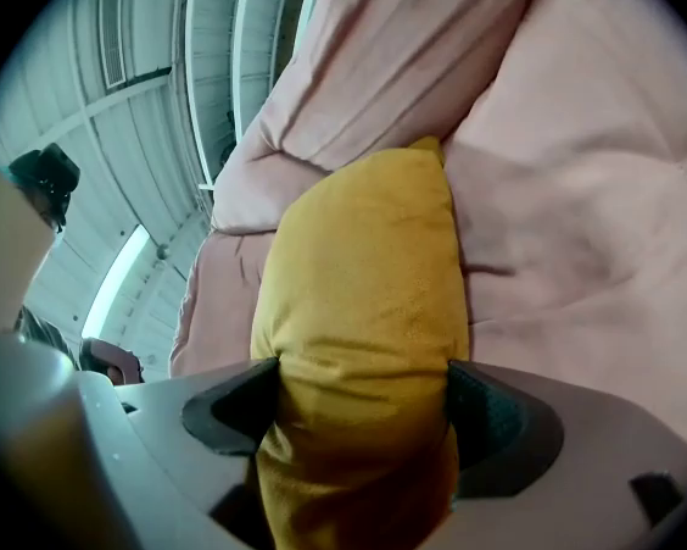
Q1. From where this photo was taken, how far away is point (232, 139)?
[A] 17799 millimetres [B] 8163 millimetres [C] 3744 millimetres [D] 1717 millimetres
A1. D

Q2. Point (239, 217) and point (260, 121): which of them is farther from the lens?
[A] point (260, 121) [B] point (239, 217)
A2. B

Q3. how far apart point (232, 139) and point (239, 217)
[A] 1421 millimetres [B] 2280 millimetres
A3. B

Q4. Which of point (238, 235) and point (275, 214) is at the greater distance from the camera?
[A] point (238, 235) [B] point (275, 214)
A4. A

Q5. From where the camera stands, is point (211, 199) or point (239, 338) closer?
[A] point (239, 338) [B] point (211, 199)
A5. A

